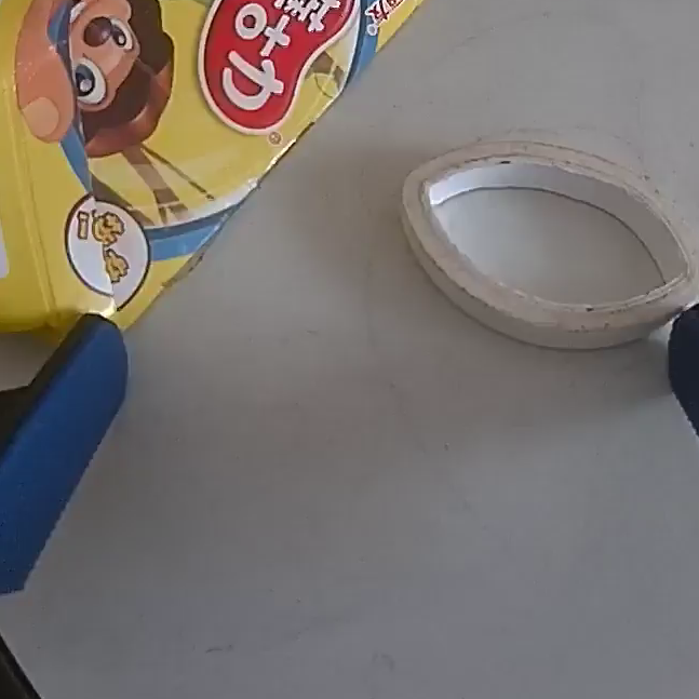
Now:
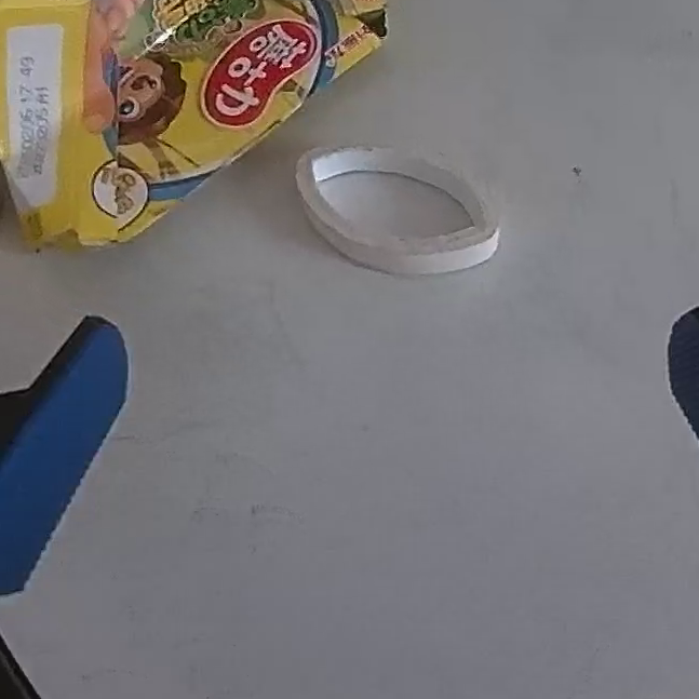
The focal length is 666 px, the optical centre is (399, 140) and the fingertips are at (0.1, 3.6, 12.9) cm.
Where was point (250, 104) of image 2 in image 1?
[271, 91]
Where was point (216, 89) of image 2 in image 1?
[221, 58]
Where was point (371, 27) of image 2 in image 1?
out of view
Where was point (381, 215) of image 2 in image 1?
[528, 263]
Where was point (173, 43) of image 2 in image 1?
out of view
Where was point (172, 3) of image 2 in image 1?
out of view
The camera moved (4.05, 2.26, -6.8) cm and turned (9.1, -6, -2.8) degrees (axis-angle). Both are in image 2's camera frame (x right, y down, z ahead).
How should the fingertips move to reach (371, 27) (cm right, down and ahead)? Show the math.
Same point in image 1: out of view, so can't triangulate
Depth ≈ 22.3 cm
Right of the camera = (x − centre x) × depth ÷ focal length = (371 − 399) × 22.3 ÷ 666 = -0.9 cm
Down from the camera = (y − centre y) × depth ÷ focal length = (27 − 140) × 22.3 ÷ 666 = -3.8 cm
Offset = (right, down, depth) − fingertips = (-0.9, -3.8, 22.3) − (0.1, 3.6, 12.9) = (-1.0, -7.4, 9.4) cm
Would the fingertips close on that exact spot? no
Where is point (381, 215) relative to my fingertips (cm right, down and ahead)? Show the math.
Same point in image 1: (528, 263)
Lens distortion: small
With the camera's turn undone = (528, 263) rotated by (-9.1, 6, 2.8) degrees = (600, 390)
Parallax in x = 600 − 381 = 219 px
Pixels from centre = 600 − 399 = 201 px
Depth = (focal length × move right − pixels from centre × move ahead) ÷ parallax = (666 × 4.05 − 201 × (-6.8)) ÷ 219 = (2697.3 − (-1366.8)) ÷ 219 = 4064.1 ÷ 219 = 18.6 cm
Right of the camera = (x − centre x) × depth ÷ focal length = (381 − 399) × 18.6 ÷ 666 = -0.5 cm
Down from the camera = (y − centre y) × depth ÷ focal length = (215 − 140) × 18.6 ÷ 666 = 2.1 cm
Offset = (right, down, depth) − fingertips = (-0.5, 2.1, 18.6) − (0.1, 3.6, 12.9) = (-0.6, -1.5, 5.7) cm
Would the fingertips close on that exact spot? no
